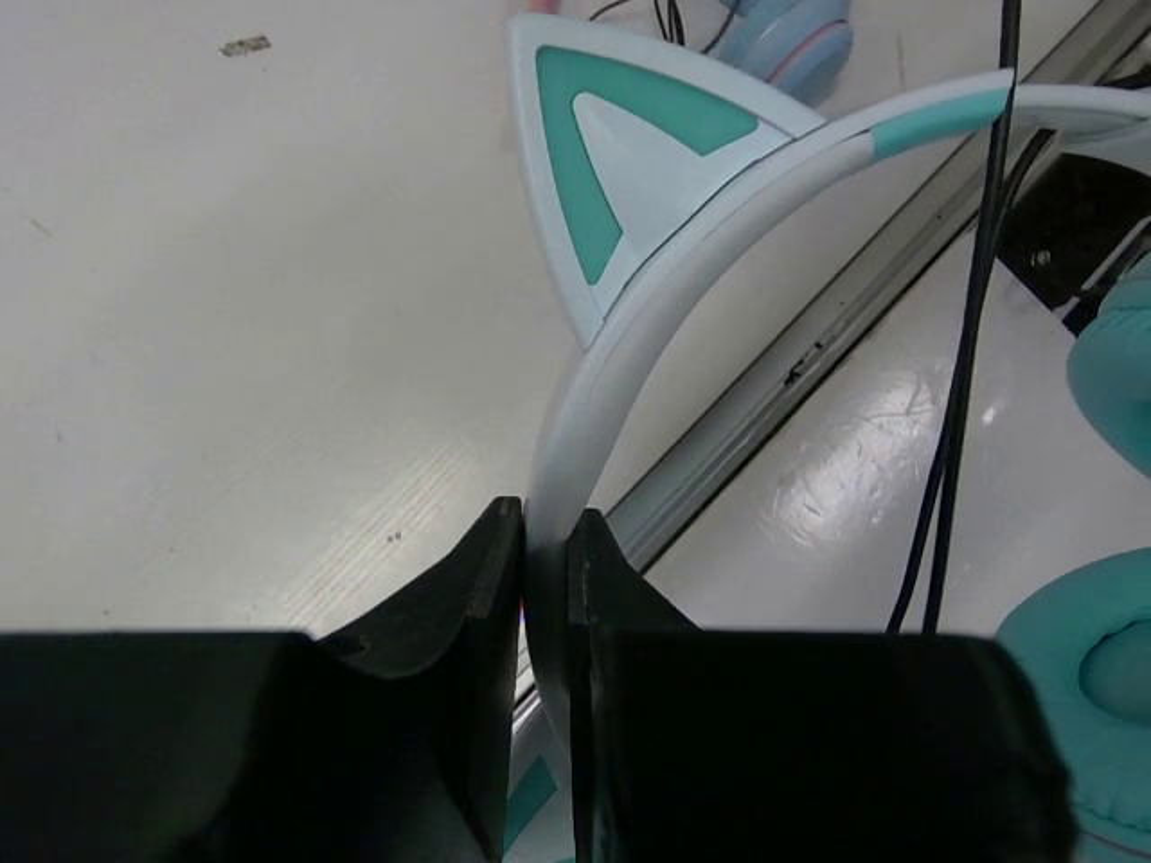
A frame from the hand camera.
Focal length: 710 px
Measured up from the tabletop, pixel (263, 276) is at 0.0 inches.
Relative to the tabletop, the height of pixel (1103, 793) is 11.7 inches.
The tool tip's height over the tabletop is 11.5 inches.
